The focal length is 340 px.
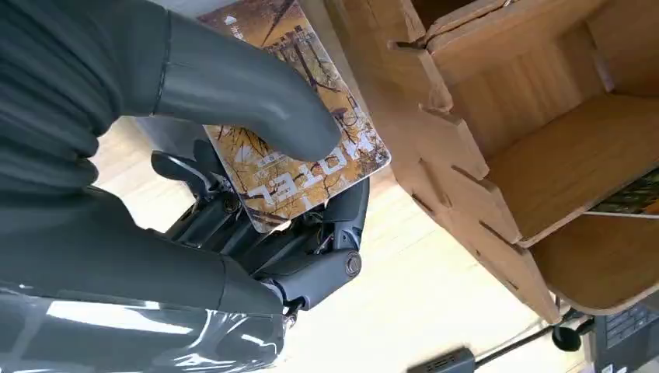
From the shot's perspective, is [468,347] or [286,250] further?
[468,347]

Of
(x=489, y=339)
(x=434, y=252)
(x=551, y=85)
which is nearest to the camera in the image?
(x=551, y=85)

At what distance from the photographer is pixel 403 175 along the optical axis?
0.208 m

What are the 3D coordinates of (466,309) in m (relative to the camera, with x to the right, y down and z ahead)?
(0.128, 0.114, 0.314)

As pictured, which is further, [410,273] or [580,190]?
[410,273]

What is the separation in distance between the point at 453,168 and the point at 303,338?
0.199 meters

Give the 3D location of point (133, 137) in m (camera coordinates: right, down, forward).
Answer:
(-0.108, -0.028, 0.183)

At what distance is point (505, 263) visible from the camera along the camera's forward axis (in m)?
0.134

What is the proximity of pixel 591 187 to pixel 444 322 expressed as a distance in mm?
226

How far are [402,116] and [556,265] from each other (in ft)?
0.295

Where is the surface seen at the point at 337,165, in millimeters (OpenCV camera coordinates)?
(3, -9, 122)

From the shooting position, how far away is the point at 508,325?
13.68 inches

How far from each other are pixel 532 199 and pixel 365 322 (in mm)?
190

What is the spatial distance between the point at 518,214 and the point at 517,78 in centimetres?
8.1

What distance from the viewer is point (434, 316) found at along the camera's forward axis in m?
0.304

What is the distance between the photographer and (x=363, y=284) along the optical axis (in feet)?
0.860

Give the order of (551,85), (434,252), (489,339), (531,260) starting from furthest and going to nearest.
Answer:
1. (489,339)
2. (434,252)
3. (551,85)
4. (531,260)

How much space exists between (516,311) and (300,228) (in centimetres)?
30.8

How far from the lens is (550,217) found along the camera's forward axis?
120mm

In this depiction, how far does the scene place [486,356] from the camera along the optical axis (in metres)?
0.354

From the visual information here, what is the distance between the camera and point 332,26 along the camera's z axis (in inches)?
7.25

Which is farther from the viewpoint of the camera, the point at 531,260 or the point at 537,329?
the point at 537,329

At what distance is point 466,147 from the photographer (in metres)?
0.113
